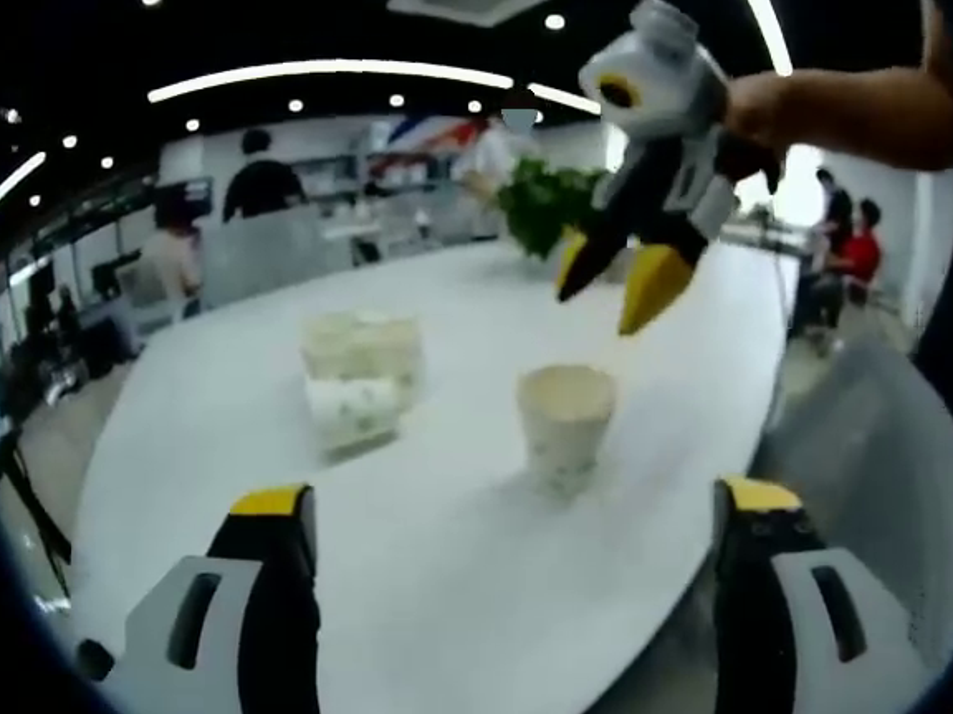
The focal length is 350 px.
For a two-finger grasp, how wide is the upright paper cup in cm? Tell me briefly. About 6 centimetres, judging by the image.
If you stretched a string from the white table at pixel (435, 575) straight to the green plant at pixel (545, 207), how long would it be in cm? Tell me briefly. Around 73 centimetres.
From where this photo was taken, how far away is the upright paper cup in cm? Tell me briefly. Approximately 21 centimetres.
